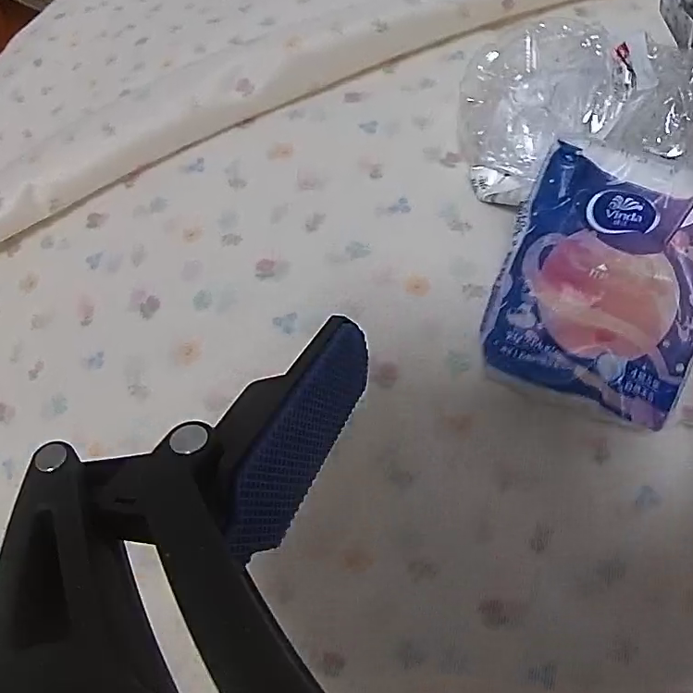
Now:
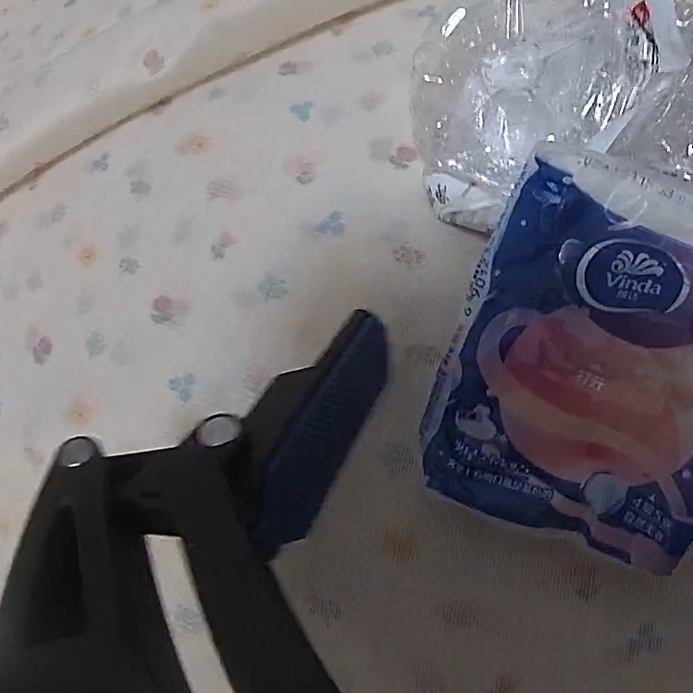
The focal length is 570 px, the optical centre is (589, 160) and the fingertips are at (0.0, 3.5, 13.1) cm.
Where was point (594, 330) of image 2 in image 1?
[600, 245]
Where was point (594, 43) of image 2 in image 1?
[590, 73]
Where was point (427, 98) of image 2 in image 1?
[471, 114]
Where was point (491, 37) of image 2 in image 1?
[516, 71]
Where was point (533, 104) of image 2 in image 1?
[548, 116]
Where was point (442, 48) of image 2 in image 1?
[480, 79]
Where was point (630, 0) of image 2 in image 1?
[615, 42]
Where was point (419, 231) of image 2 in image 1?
[467, 210]
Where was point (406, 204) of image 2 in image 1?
[456, 191]
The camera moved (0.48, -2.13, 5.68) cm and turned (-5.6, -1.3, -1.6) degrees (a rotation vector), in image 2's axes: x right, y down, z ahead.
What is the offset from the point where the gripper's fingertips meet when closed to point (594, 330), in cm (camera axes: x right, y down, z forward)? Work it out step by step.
In image 1: (600, 245)
Lens distortion: small
With the camera's turn undone = (600, 245) rotated by (5.6, 1.3, 1.6) degrees = (611, 189)
Parallax in y = 189 - 330 = -141 px
Pixels from centre = 189 - 160 = 29 px
Depth = (focal length * move down - pixels from centre * move ahead) / parallax = (570 * (-2.13) - 29 * 5.68) / (-141) = (-1214.1 - 164.72) / (-141) = -1378.82 / (-141) = 9.8 cm
Right of the camera = (x - centre x) * depth / focal length = (594 - 589) * 9.8 / 570 = 0.1 cm
Down from the camera = (y - centre y) * depth / focal length = (330 - 160) * 9.8 / 570 = 2.9 cm
Offset = (right, down, depth) - fingertips = (0.1, 2.9, 9.8) - (0.0, 3.5, 13.1) = (0.1, -0.6, -3.3) cm
Between the fingers? maybe
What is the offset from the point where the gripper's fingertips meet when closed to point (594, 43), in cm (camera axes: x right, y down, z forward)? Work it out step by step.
In image 1: (590, 73)
Lens distortion: small
With the camera's turn undone = (590, 73) rotated by (5.6, 1.3, 1.6) degrees = (606, 15)
Parallax in y = 15 - 43 = -28 px
Pixels from centre = 15 - 160 = -145 px
Depth = (focal length * move down - pixels from centre * move ahead) / parallax = (570 * (-2.13) - (-145) * 5.68) / (-28) = (-1214.1 - (-823.6)) / (-28) = -390.5 / (-28) = 13.9 cm
Right of the camera = (x - centre x) * depth / focal length = (594 - 589) * 13.9 / 570 = 0.1 cm
Down from the camera = (y - centre y) * depth / focal length = (43 - 160) * 13.9 / 570 = -2.9 cm
Offset = (right, down, depth) - fingertips = (0.1, -2.9, 13.9) - (0.0, 3.5, 13.1) = (0.1, -6.4, 0.8) cm
Between the fingers? no
